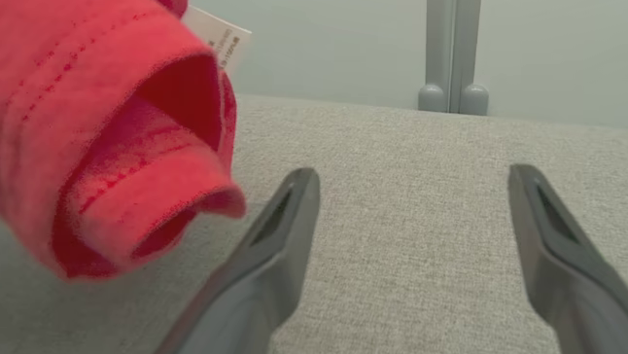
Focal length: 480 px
**Report the depth value at the point at (265, 263). Measure in centimetres. Use a full sentence.**
Looking through the camera, the point at (265, 263) is about 8.6 centimetres away.

**Estimate the distance between the camera and the point at (501, 17). Measure in centimetres. Tell me briefly.**
The point at (501, 17) is at a depth of 60.4 centimetres.

**Which has the lower depth value, the point at (561, 232) or the point at (381, 283)? Use a full sentence.**
In this photo, of the point at (561, 232) and the point at (381, 283), the one closer to the camera is the point at (561, 232).

**Can you tell how far the point at (462, 273) is from the camera? Measure in centimetres. Use a full sentence.**
From the viewpoint of this photo, the point at (462, 273) is 21.7 centimetres away.

**What's the additional depth of the point at (486, 225) compared with the point at (245, 275)? Measure in centimetres. Use a full sentence.**
The front-to-back separation from the point at (245, 275) back to the point at (486, 225) is 15.9 centimetres.

